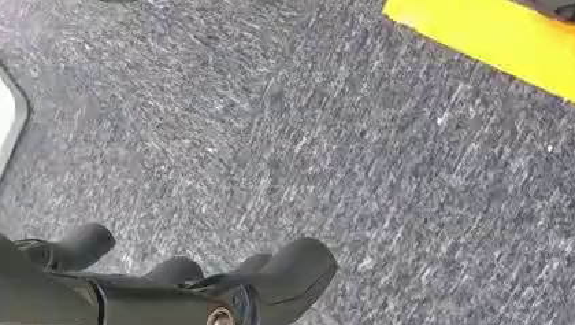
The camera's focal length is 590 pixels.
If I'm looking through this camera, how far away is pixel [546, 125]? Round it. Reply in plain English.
About 51 centimetres from the camera.

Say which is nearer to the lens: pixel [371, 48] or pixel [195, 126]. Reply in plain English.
Closer: pixel [371, 48]

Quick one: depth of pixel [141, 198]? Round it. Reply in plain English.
Estimated at 77 centimetres.

